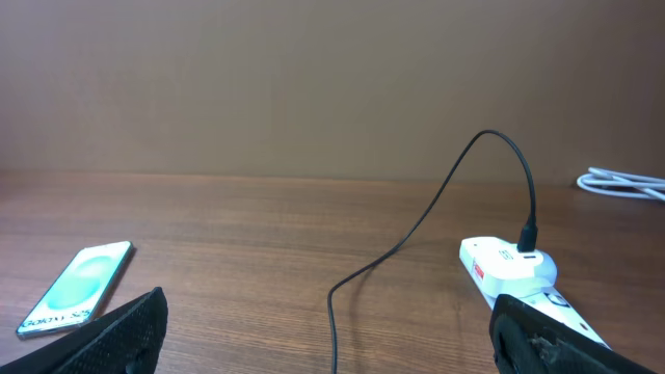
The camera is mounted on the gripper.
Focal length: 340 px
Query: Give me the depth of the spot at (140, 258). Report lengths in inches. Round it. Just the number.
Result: 17
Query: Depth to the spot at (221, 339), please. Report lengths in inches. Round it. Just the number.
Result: 12
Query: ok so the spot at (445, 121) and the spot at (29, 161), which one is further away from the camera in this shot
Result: spot at (29, 161)
